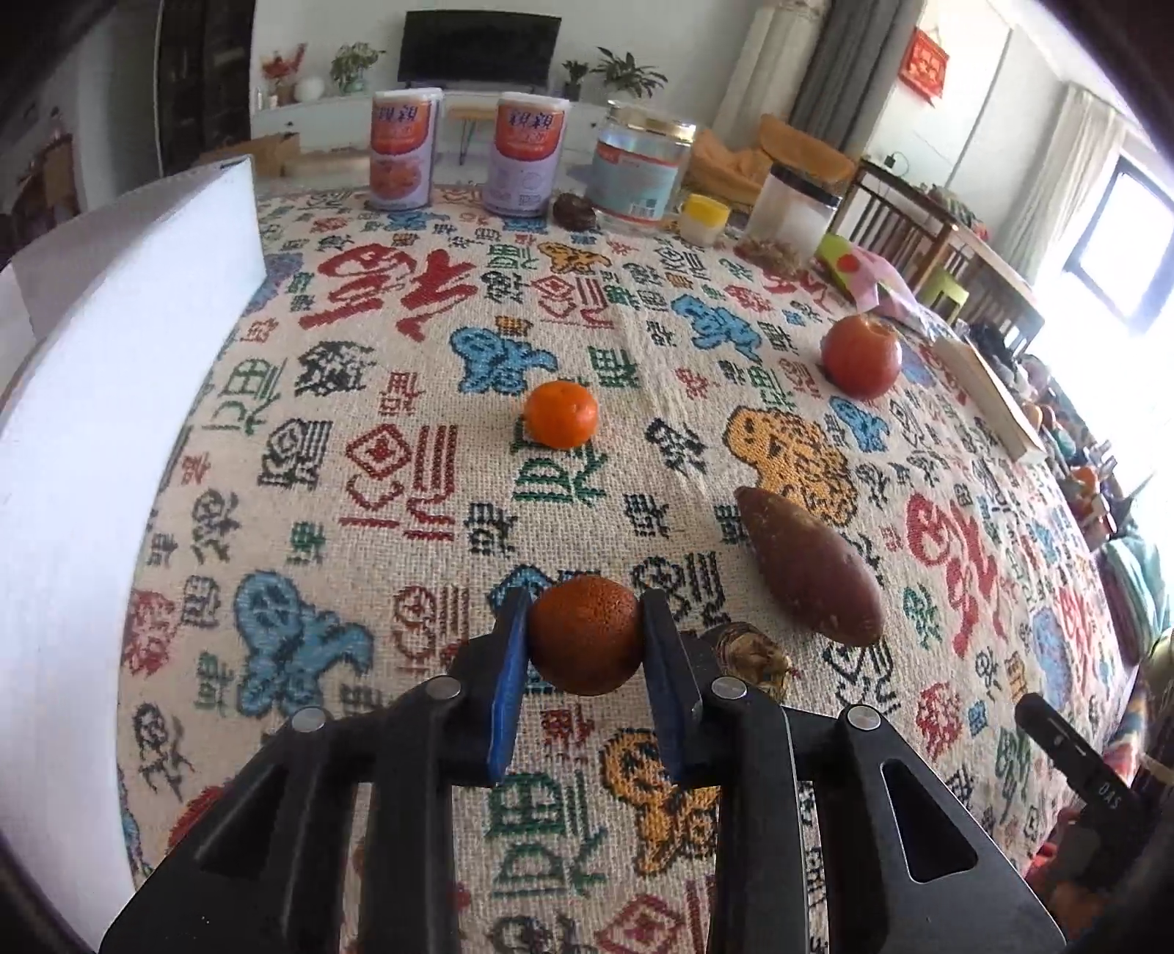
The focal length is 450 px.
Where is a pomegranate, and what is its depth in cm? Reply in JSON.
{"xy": [861, 354], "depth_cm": 28.0}
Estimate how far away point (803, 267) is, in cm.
42.5
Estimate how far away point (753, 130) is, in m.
1.83
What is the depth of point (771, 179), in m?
0.37
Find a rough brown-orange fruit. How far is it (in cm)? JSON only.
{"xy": [585, 632], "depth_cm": 10.2}
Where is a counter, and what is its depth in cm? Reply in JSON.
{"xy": [412, 456], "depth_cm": 19.3}
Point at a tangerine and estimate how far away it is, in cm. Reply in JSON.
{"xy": [563, 414], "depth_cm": 19.8}
